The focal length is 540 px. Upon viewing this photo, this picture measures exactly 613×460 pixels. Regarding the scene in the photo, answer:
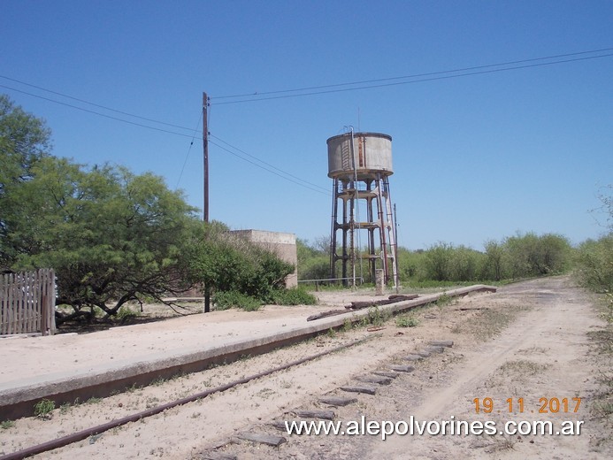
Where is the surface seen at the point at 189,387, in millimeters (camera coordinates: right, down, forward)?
(-1917, 2577, 8875)

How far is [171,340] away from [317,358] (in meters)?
5.19

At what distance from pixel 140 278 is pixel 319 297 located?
46.6 feet

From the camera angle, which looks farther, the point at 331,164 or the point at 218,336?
the point at 331,164

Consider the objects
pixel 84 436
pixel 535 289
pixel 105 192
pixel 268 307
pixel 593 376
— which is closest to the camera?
pixel 84 436

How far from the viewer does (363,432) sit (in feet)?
21.1

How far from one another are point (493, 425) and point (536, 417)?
0.74 m

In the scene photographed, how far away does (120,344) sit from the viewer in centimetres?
1411

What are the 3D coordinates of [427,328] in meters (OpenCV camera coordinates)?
(3.55, 2.89, 15.84)

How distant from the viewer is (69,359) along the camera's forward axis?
11.6 metres

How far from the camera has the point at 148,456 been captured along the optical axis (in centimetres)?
563

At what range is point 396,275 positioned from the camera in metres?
38.2

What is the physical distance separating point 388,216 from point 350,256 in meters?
5.13

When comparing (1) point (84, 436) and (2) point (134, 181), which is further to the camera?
(2) point (134, 181)

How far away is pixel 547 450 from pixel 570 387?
3.08m

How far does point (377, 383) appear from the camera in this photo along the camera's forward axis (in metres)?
8.70

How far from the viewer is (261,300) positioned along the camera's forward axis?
25.1m

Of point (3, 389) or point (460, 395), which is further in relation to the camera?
point (460, 395)

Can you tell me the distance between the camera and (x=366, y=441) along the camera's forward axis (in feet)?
20.1

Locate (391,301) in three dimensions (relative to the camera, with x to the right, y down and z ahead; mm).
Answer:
(3458, 2900, 22016)

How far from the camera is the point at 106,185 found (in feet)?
61.4

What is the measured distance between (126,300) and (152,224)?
3647mm

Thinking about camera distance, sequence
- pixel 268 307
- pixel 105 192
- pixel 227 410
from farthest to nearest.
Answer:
pixel 268 307, pixel 105 192, pixel 227 410
